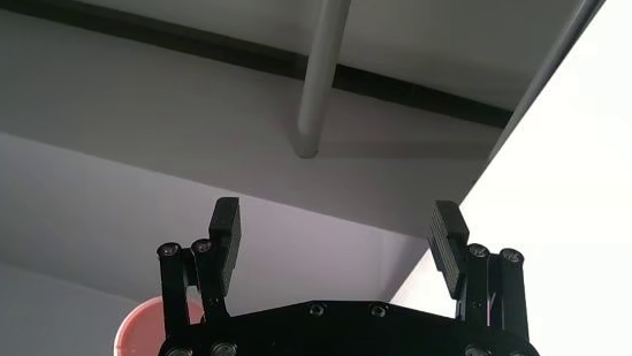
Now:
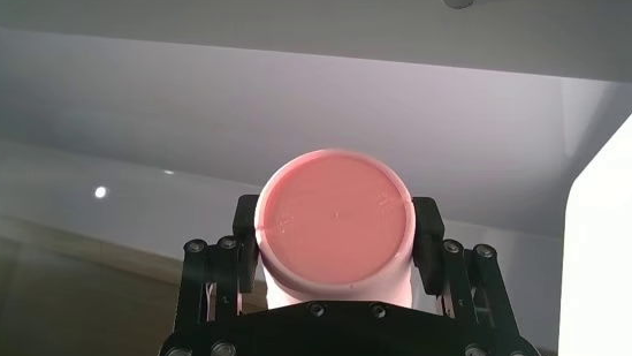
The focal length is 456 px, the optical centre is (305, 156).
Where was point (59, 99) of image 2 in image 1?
out of view
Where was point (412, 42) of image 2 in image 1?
[263, 181]
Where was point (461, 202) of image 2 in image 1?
hidden
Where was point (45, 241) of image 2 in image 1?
out of view
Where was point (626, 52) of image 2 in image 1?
[420, 212]
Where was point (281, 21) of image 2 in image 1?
[150, 144]
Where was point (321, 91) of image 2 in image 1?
[178, 211]
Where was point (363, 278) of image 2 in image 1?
out of view
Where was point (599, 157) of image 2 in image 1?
[400, 293]
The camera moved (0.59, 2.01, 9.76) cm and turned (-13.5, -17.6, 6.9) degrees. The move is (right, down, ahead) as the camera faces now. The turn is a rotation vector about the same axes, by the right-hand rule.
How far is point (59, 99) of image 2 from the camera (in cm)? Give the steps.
Same point in image 1: out of view, so can't triangulate
Depth ≈ 105.3 cm
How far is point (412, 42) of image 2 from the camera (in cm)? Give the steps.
Same point in image 1: (263, 181)
Lens distortion: small
Without the rotation = (263, 181) rotated by (13.5, 17.6, -6.9) degrees = (402, 68)
Shift in y = 68 − 42 = 26 px
Pixels from centre = 68 − 156 = -88 px
Depth = (focal length × move down − pixels from centre × move ahead) / shift = (456 × 2.01 − (-88) × 9.76) / 26 = (916.56 − (-858.88)) / 26 = 1775.44 / 26 = 68.3 cm
